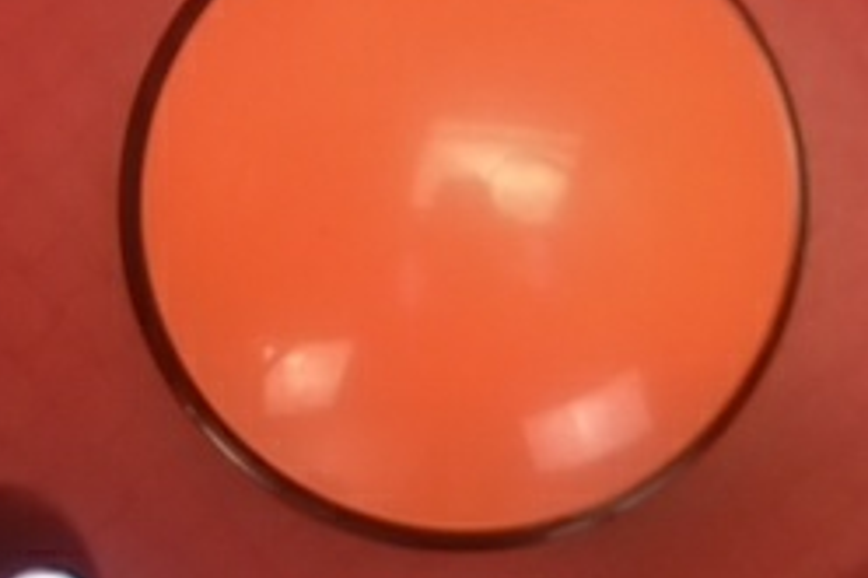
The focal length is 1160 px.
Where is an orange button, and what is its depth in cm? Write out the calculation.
Pixel: (463, 201)
Endpoints: (177, 34), (755, 369)
Size in pixels = sqrt((755 - 177)^2 + (369 - 34)^2) = 668 px
Physical size ≈ 7.3 cm
Depth = focal length * physical size / size in pixels = 1160 * 7.3 / 668 = 12.7 cm
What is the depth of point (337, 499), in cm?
12.2
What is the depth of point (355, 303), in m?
0.122
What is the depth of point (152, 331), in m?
0.125
